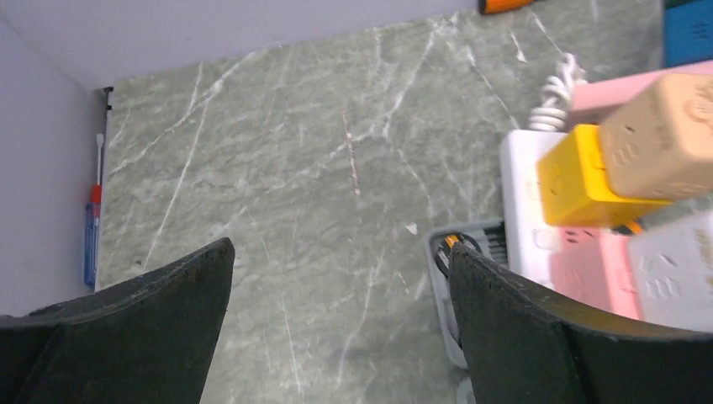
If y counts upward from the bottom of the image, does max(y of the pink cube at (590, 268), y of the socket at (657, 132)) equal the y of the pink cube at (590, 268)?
no

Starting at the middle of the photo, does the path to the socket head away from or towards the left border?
away from

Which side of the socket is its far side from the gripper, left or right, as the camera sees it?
right

